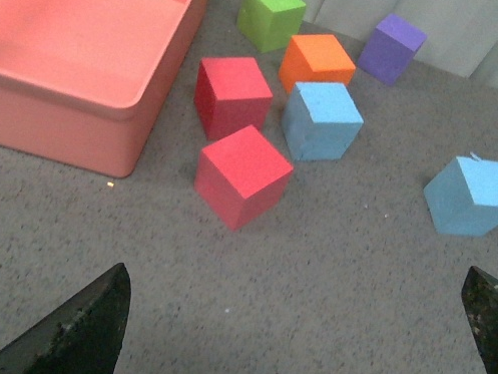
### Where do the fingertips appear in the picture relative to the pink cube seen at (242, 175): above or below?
In the picture, the fingertips are below the pink cube seen at (242, 175).

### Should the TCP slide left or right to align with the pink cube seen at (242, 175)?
The pink cube seen at (242, 175)? left.

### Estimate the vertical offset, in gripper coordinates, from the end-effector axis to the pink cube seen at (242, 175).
Go 7.8 cm down.

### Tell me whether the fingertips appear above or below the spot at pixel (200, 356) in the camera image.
The fingertips appear above the spot at pixel (200, 356) in the camera image.

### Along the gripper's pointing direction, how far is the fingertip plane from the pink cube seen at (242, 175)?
I'd say 22.4 cm.

